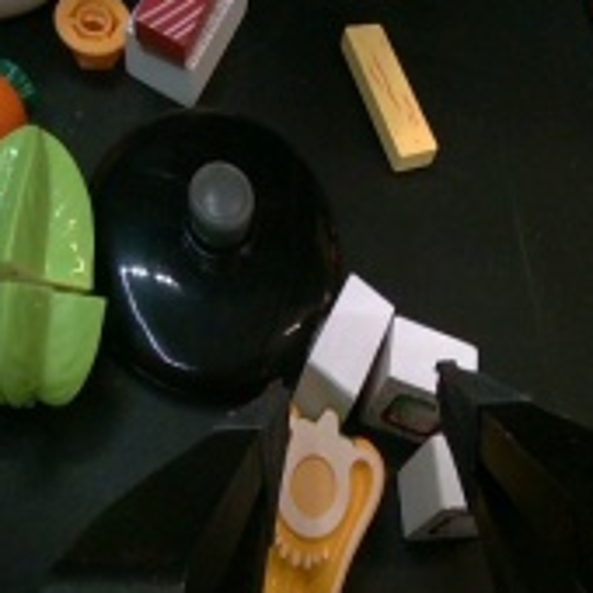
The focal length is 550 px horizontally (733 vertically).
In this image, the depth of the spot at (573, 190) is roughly 33.3 cm.
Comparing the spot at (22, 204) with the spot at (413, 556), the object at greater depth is the spot at (413, 556).
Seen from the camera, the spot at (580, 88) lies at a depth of 37.3 cm.
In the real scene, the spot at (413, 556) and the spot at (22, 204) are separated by 18.3 cm, point to point.
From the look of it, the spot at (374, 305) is 22.4 cm from the camera.
